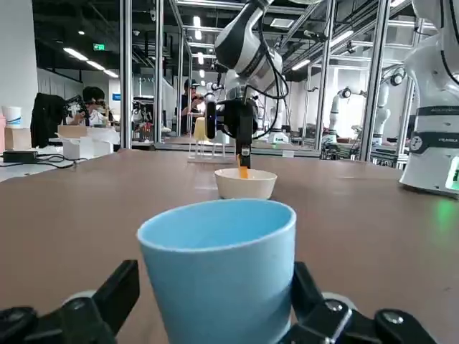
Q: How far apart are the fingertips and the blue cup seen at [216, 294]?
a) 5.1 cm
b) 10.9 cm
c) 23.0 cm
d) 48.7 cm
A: a
